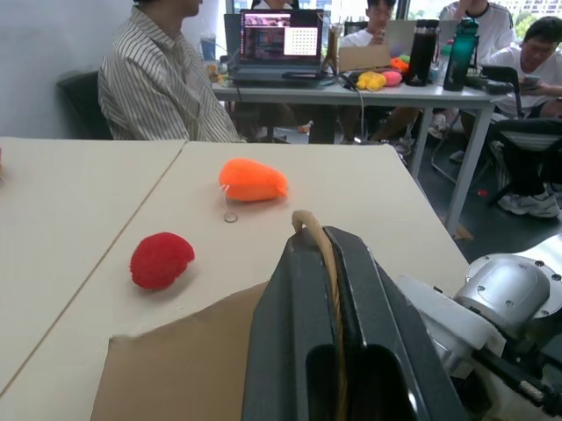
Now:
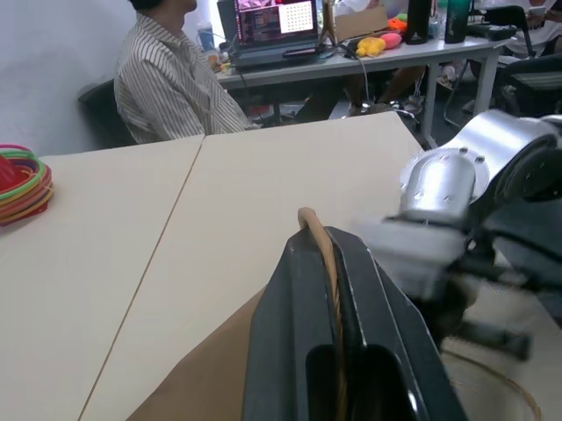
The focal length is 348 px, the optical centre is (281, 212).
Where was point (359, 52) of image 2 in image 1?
[359, 84]
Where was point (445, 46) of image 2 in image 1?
[443, 92]
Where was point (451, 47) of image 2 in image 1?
[449, 94]
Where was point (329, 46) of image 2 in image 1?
[330, 74]
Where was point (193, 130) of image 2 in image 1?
[176, 134]
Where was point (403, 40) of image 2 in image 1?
[403, 80]
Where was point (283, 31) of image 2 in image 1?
[286, 52]
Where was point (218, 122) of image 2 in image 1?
[205, 131]
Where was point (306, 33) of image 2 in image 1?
[308, 58]
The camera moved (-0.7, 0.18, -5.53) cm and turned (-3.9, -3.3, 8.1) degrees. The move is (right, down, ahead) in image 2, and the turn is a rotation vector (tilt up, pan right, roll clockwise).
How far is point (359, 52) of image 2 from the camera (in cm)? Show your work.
Same point in image 1: (359, 84)
Lens distortion: small
With the camera's turn undone = (359, 84) rotated by (3.9, 3.3, -8.1) degrees = (361, 43)
Shift in y = 43 - 52 = -9 px, too small to triangulate
Depth by eye: about 115.3 cm
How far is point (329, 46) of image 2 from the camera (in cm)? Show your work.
Same point in image 1: (330, 74)
Lens distortion: small
With the camera's turn undone = (330, 74) rotated by (3.9, 3.3, -8.1) degrees = (330, 37)
Shift in y = 37 - 46 = -9 px, too small to triangulate
Depth by eye: about 123.8 cm
